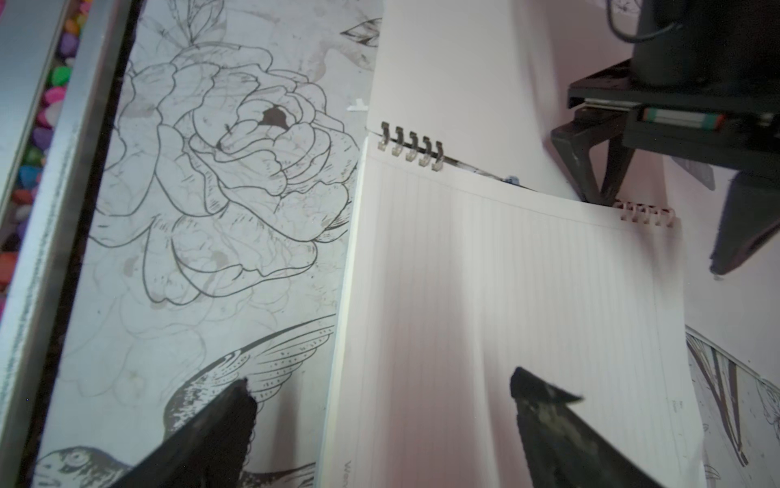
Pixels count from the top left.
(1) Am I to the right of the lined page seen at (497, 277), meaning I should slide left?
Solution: no
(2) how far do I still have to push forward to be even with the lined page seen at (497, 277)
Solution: 8.9 cm from the fingertips.
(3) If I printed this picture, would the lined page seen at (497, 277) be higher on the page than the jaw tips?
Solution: Yes.
